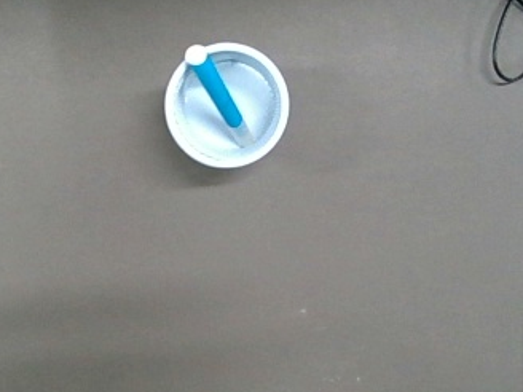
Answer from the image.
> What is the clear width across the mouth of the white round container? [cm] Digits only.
8.1
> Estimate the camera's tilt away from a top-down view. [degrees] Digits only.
8
